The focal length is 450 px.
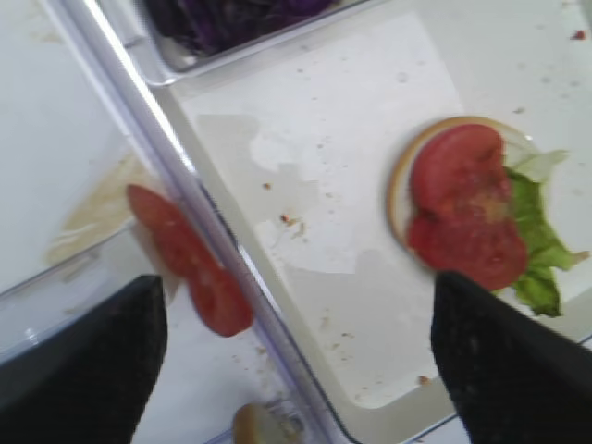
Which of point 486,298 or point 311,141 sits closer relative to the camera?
point 486,298

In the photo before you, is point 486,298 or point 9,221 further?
point 9,221

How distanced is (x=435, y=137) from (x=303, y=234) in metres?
0.09

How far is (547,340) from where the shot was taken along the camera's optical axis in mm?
82

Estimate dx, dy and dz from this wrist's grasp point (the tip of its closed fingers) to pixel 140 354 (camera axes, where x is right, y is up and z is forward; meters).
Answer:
(-0.034, -0.004, -0.026)

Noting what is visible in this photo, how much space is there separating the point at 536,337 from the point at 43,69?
0.24 metres

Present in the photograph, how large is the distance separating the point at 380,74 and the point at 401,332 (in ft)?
0.50

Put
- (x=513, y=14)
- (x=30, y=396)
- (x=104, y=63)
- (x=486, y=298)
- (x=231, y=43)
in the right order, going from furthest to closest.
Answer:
(x=513, y=14) → (x=104, y=63) → (x=231, y=43) → (x=486, y=298) → (x=30, y=396)

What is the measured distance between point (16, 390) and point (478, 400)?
8.0 cm

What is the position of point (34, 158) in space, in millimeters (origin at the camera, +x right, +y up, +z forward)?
(-133, 21, 232)

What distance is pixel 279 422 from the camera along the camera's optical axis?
0.25 m

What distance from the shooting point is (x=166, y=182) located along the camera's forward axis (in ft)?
0.80

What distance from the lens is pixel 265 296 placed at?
0.798ft

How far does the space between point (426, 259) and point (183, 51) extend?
0.16m

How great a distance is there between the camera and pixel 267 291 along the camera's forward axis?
0.24m

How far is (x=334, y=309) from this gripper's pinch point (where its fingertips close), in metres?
0.15

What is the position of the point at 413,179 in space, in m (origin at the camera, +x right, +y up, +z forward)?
(0.062, 0.011, 0.242)

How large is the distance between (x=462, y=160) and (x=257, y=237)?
0.385 ft

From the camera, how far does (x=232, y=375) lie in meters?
0.27

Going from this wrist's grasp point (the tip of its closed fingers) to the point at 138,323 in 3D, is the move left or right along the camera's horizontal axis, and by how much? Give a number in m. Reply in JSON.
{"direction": "left", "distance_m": 0.034}

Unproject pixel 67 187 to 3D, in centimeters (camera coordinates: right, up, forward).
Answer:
(-11.9, 0.7, 23.7)

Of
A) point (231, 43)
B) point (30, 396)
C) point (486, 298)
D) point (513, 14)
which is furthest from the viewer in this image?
point (513, 14)

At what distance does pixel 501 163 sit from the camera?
0.24 metres

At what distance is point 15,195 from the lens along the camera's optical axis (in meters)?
0.23

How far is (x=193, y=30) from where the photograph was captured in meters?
0.20

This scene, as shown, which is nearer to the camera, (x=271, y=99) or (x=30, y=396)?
(x=30, y=396)

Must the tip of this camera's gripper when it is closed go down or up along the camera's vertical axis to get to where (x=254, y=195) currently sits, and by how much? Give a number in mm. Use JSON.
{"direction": "up", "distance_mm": 31}
